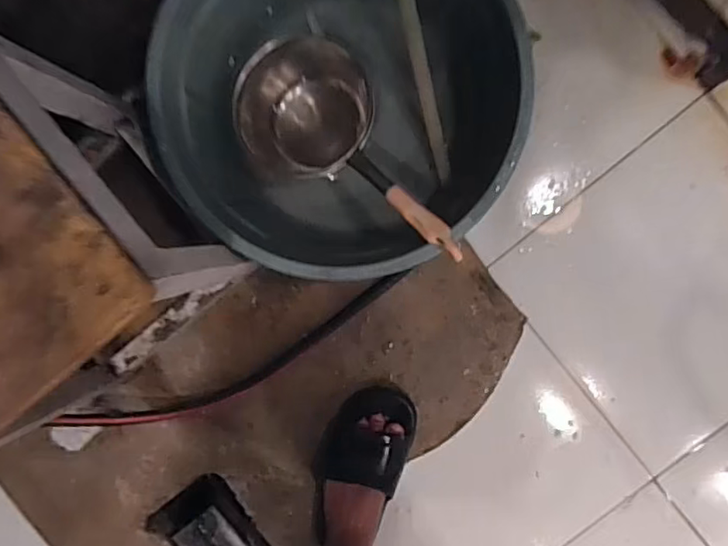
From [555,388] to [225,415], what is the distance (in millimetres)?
496

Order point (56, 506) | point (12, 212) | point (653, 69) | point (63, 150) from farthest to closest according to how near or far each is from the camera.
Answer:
point (56, 506) > point (653, 69) > point (63, 150) > point (12, 212)

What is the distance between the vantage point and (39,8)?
0.635m

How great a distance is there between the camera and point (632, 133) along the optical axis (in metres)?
0.857

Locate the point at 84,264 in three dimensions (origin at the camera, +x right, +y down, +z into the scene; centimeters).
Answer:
(-19.8, -0.6, 43.0)

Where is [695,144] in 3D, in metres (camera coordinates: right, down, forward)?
(0.468, -0.181, 0.851)

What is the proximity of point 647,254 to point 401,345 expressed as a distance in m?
0.382

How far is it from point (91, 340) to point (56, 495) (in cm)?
65.5

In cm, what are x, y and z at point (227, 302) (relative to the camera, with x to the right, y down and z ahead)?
(-20.2, 4.4, 89.5)

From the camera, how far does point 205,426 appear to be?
0.918 meters

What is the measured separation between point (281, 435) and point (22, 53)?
0.608 metres

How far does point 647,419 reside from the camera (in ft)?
2.923

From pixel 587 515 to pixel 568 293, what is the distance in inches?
13.28

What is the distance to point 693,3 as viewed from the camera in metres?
0.805

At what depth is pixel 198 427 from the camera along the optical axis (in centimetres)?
91.7

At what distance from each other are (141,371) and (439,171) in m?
0.528

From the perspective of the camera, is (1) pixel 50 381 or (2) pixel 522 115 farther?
(2) pixel 522 115

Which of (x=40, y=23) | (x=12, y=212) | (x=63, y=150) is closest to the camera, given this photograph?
(x=12, y=212)

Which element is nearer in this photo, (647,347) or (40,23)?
(40,23)

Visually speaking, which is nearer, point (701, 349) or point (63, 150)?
point (63, 150)

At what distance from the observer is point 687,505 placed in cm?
89.0

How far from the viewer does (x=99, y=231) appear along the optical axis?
1.415 feet

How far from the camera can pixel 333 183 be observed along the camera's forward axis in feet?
2.867
